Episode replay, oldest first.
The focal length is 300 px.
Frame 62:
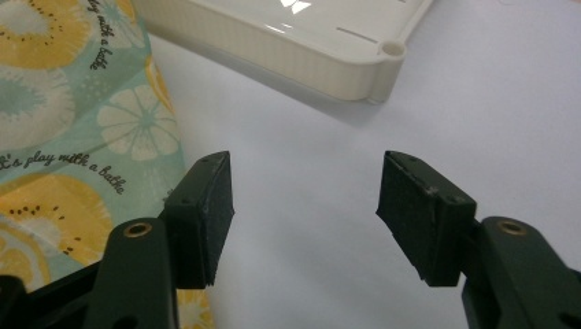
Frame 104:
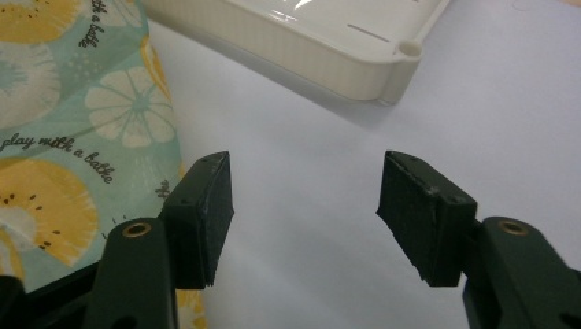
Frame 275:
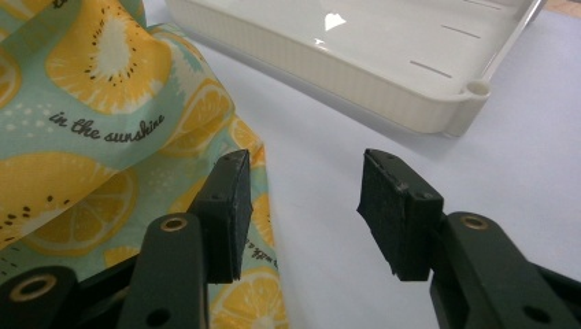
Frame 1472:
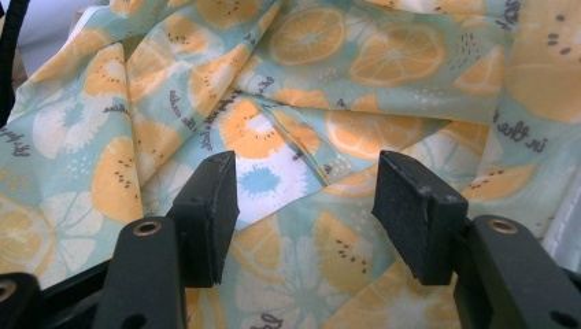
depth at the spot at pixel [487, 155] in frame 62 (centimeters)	18.0
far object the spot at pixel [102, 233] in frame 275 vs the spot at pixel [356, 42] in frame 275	spot at pixel [356, 42] in frame 275
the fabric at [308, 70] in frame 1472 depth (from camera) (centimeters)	16.7
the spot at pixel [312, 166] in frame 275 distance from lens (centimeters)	20.4
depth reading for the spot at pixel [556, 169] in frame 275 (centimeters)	18.7
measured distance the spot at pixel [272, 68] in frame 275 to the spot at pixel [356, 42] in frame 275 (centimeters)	8.2
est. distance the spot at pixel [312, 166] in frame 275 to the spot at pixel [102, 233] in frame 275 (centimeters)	13.2
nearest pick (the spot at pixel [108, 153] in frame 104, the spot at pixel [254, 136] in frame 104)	spot at pixel [108, 153] in frame 104
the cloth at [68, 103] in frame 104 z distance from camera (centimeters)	12.1
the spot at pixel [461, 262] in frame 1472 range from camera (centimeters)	7.1
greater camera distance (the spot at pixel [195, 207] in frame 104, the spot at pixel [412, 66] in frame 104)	spot at pixel [412, 66] in frame 104
